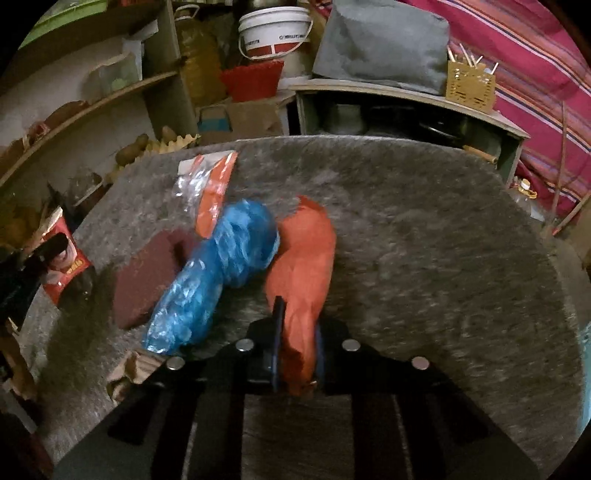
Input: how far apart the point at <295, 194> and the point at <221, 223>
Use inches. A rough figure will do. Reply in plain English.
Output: About 5 in, straight-line.
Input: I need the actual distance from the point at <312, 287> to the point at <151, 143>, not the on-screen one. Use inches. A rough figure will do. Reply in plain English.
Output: The distance is about 37 in.
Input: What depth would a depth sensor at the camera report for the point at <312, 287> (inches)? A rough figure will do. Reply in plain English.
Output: The depth is 4 in.
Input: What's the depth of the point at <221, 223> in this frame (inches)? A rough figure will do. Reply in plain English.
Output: It's about 6 in away.
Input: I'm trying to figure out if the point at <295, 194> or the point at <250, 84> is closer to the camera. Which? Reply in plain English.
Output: Should be the point at <295, 194>.
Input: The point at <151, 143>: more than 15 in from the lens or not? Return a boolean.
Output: True
